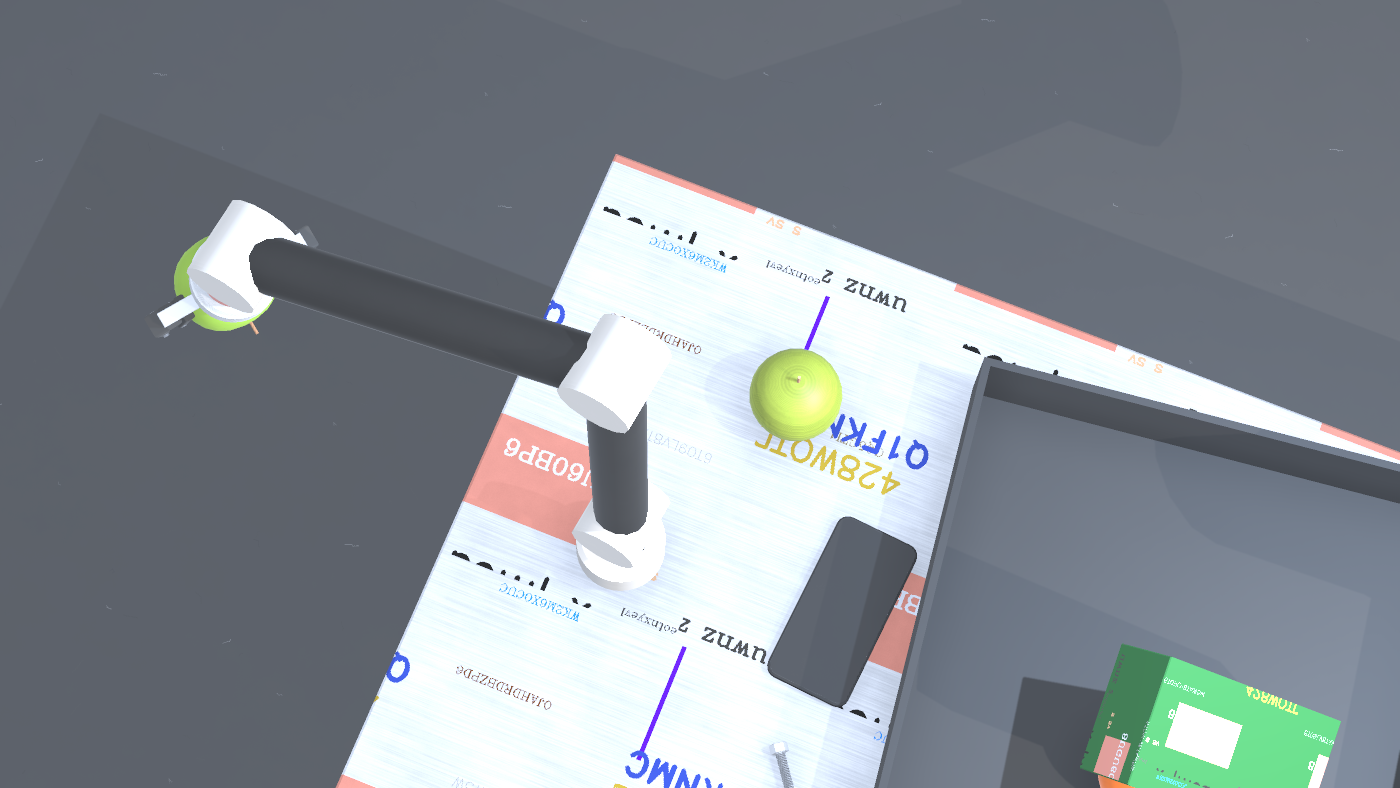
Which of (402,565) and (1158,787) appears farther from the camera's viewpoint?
(402,565)

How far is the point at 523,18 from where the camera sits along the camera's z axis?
3.128m

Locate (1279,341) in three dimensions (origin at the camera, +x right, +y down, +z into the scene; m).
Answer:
(0.607, -0.055, 3.039)

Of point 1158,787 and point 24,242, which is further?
point 24,242

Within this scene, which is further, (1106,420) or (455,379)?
(455,379)

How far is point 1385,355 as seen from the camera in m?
3.038

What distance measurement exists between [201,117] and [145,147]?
6.7 cm

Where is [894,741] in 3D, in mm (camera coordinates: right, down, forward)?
(144, 257, 2147)

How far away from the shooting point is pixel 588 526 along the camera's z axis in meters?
2.151

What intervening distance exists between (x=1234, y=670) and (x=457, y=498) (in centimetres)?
97.9

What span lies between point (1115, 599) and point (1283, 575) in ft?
0.441

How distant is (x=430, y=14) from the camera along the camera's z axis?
3.126 meters

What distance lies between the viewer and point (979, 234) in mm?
3067

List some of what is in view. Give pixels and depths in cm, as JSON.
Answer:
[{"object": "phone", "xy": [842, 611], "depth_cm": 224.5}, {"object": "box", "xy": [1202, 730], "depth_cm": 208.6}]

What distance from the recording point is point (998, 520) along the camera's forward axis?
227.6 cm

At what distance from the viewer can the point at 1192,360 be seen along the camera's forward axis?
303.0cm

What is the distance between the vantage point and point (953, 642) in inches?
88.39

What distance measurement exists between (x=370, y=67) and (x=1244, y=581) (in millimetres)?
1246
